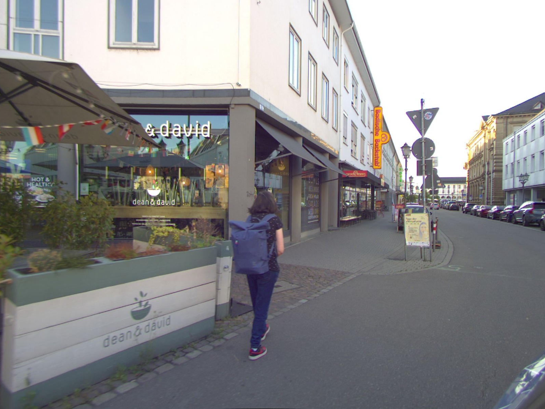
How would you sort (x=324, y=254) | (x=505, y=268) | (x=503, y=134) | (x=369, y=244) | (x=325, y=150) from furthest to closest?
1. (x=503, y=134)
2. (x=325, y=150)
3. (x=369, y=244)
4. (x=324, y=254)
5. (x=505, y=268)

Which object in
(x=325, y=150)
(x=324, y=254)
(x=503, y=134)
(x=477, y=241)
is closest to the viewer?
(x=324, y=254)

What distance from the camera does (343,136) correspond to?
2007 centimetres

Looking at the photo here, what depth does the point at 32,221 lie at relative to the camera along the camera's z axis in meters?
5.96

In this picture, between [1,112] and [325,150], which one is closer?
[1,112]

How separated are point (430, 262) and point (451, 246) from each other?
4014 millimetres

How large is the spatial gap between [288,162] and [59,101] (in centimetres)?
843

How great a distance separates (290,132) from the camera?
40.2 ft

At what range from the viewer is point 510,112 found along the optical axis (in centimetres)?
6127

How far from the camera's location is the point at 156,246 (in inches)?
202

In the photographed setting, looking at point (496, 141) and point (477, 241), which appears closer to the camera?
point (477, 241)

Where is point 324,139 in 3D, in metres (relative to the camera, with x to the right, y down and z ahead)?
(2.36, -2.87, 15.52)

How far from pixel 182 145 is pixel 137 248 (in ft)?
40.5

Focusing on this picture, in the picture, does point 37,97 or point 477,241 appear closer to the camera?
point 37,97

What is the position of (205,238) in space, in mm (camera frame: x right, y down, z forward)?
(-798, 387, 3992)

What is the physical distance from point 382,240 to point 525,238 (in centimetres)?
676

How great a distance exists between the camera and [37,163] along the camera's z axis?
1106cm

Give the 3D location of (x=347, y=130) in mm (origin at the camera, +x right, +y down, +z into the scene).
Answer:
(4676, -4458, 21267)

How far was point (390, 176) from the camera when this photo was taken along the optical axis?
5869 cm

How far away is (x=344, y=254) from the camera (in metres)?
9.75

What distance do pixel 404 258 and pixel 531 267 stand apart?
8.92 feet

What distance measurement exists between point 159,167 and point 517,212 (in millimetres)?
27533

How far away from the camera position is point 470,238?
14462 millimetres
